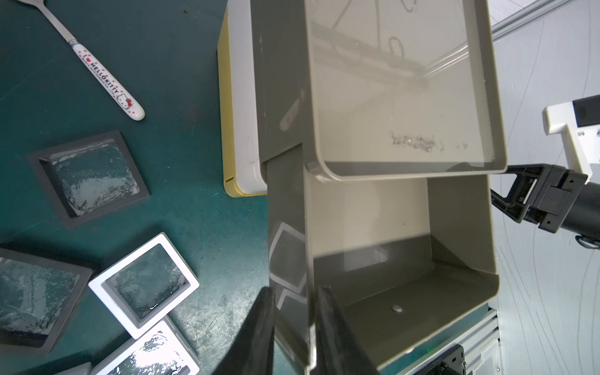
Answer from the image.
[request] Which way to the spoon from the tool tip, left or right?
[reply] Left
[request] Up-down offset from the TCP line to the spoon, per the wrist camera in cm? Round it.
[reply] Up 6 centimetres
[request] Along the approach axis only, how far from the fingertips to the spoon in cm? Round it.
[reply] 17 centimetres
